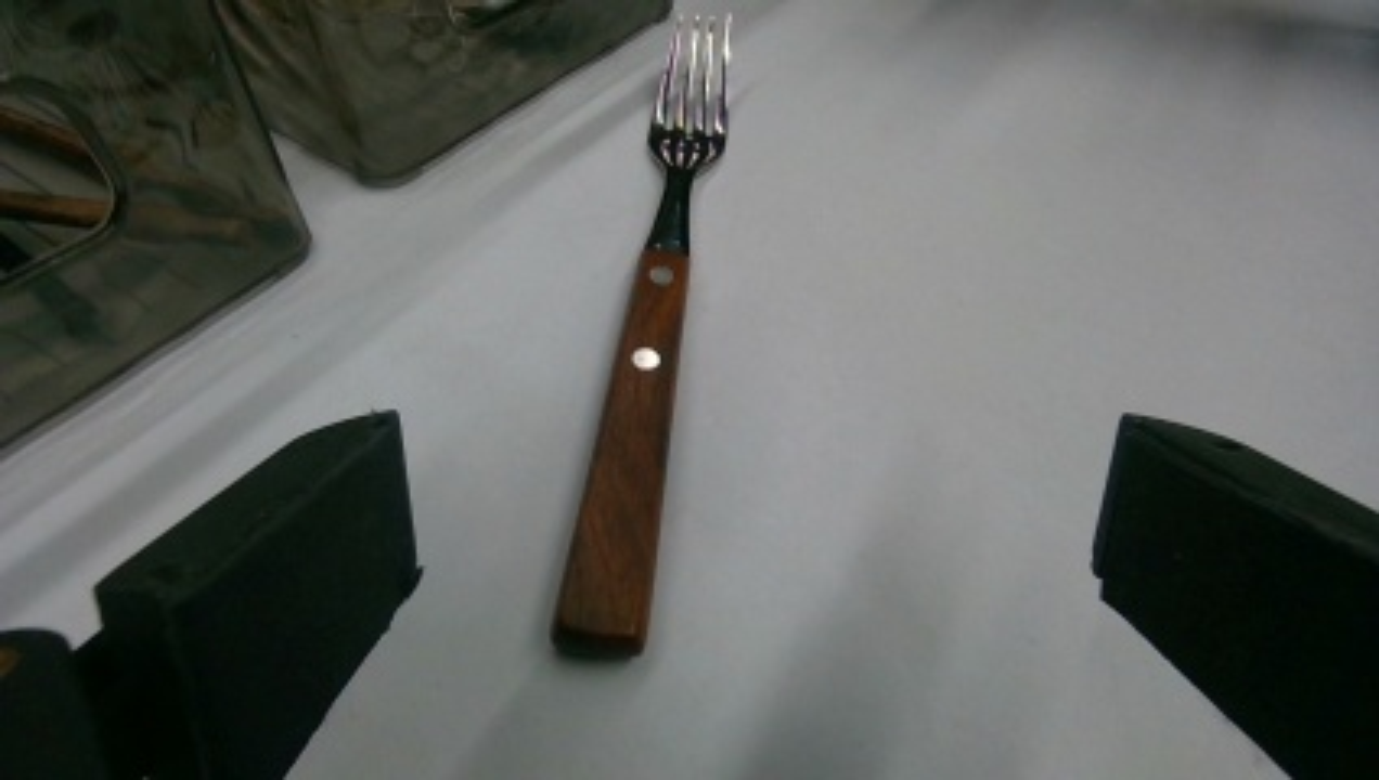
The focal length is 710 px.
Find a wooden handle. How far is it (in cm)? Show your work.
Location: (609, 567)
Edge pixels: (595, 447), (665, 461)
Size in the image = √((665 − 595)² + (461 − 447)²) = 71 px
True size ≈ 1.4 cm
Depth = focal length × true size ÷ size in the image = 710 × 1.4 ÷ 71 = 14.0 cm
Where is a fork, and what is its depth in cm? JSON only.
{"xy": [600, 625], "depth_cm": 12.1}
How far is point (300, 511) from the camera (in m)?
0.06
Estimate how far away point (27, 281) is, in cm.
12.7
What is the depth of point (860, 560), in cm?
14.2
